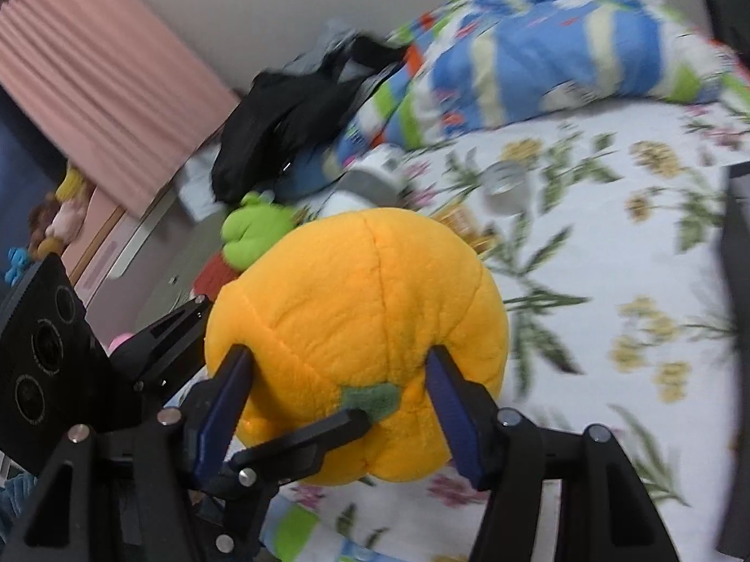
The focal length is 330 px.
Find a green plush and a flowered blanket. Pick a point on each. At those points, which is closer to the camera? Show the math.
Green plush: at (258, 224), depth: about 78.8 cm
Flowered blanket: at (537, 39), depth: about 39.5 cm
Comparison: 39.5 < 78.8
Closer: flowered blanket
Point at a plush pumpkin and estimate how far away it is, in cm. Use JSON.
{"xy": [342, 309], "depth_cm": 11.5}
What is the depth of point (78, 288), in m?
1.008
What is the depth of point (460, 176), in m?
0.562
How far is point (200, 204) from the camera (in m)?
1.318
